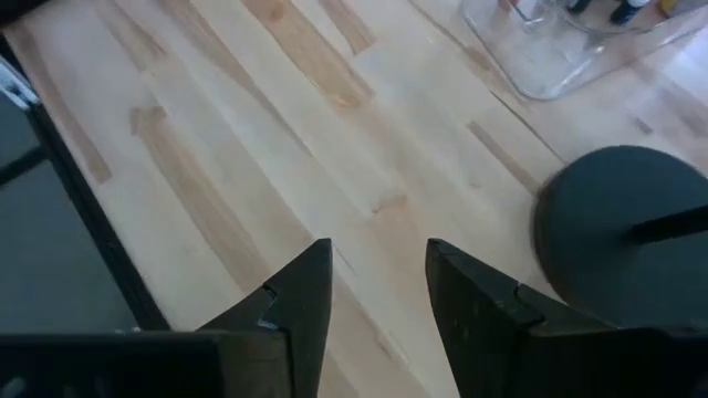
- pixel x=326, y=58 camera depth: 37.0 cm
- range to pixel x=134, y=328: 30.2 cm
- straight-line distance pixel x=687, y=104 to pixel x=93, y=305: 57.2 cm
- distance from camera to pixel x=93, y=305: 31.2 cm
